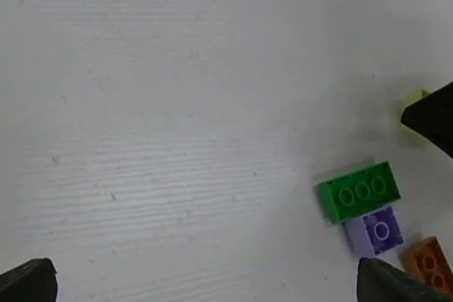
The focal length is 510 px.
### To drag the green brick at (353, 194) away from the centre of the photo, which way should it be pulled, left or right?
right

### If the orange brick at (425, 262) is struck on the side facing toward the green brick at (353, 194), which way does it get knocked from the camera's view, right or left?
right

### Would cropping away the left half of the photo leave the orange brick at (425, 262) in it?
yes

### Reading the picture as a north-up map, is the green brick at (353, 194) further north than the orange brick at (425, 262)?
yes

